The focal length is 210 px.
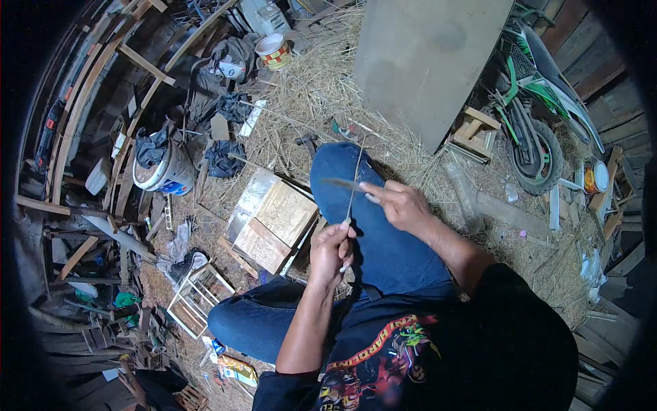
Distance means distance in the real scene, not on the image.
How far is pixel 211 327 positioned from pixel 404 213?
557 mm

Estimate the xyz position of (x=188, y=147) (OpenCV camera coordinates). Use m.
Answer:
(-0.882, -0.384, 0.989)

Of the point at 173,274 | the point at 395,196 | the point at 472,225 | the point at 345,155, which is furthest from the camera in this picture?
the point at 173,274

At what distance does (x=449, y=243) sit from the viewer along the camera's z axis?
35.1cm

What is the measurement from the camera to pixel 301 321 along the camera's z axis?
0.353 meters

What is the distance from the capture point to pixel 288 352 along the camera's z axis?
0.333 m

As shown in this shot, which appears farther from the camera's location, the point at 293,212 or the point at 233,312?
the point at 293,212

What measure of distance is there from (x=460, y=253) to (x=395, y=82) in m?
0.721

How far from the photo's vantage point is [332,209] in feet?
1.409

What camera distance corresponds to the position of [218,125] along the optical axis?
3.335 feet

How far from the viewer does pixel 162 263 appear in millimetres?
920

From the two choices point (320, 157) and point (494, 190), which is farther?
point (494, 190)

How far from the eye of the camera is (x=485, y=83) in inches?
30.04

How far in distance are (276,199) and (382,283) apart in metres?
0.471

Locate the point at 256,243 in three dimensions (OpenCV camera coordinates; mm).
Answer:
(-283, 112, 702)

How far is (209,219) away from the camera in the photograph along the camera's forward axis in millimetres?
988

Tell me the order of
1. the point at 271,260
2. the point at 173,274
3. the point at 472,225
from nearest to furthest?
the point at 271,260
the point at 472,225
the point at 173,274

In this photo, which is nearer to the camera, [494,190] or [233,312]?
[233,312]

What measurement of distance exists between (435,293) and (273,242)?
1.706 feet

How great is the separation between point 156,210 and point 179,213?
23.8 centimetres

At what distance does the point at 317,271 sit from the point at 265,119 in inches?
35.69

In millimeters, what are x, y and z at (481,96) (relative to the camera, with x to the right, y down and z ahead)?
(802, -636, 827)

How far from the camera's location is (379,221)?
0.404 meters
